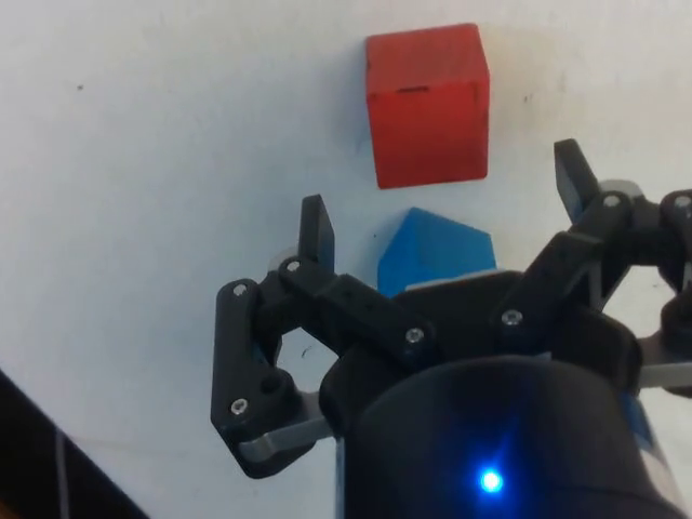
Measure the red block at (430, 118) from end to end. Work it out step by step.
Physical span: about 6.7 cm
Opposite edges: (421, 29), (437, 183)
Span in pixels = sqrt((437 - 421)^2 + (183 - 29)^2) = 155 px
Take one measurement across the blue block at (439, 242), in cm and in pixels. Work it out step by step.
Physical span: about 6.1 cm
Opposite edges: (379, 258), (481, 231)
Span in pixels = sqrt((481 - 379)^2 + (258 - 231)^2) = 106 px
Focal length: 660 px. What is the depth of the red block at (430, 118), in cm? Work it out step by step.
Distance from the camera = focal length * physical span / span in pixels = 660 * 6.7 / 155 = 28.5 cm
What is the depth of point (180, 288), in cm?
41.6
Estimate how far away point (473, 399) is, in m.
0.114
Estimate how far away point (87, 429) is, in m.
0.537
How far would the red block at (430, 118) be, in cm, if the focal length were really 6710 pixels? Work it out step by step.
Distance from the camera = focal length * physical span / span in pixels = 6710 * 6.7 / 155 = 290.0 cm
